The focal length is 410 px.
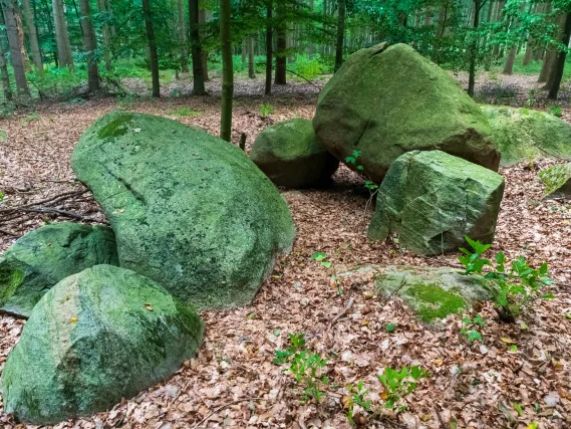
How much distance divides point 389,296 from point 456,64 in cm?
1045

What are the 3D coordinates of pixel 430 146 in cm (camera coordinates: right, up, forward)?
(200, 94, 563)

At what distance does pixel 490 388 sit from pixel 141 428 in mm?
2492

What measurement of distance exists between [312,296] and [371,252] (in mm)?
1276

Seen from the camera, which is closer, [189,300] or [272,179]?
[189,300]

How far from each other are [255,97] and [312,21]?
310 cm

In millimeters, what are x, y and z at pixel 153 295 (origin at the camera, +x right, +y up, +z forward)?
(-1155, -708, 3521)

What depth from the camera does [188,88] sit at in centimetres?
1650

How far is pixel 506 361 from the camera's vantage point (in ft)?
10.1

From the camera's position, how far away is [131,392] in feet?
10.1

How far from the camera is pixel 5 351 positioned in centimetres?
385

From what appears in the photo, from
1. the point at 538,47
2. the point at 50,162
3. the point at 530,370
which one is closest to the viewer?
the point at 530,370

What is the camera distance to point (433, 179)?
15.7 feet

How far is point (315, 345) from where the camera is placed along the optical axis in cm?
348

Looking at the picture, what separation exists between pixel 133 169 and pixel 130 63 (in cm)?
2629

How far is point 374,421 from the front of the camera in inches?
107

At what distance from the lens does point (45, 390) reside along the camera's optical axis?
2926 mm

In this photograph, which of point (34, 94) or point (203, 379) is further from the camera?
point (34, 94)

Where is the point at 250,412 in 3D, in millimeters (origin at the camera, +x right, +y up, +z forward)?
(-254, -1429, 2928)

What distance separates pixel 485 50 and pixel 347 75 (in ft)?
22.5

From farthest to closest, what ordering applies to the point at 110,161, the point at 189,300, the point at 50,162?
the point at 50,162 > the point at 110,161 > the point at 189,300

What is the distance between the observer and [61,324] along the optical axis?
3.05 m

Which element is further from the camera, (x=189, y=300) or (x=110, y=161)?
(x=110, y=161)
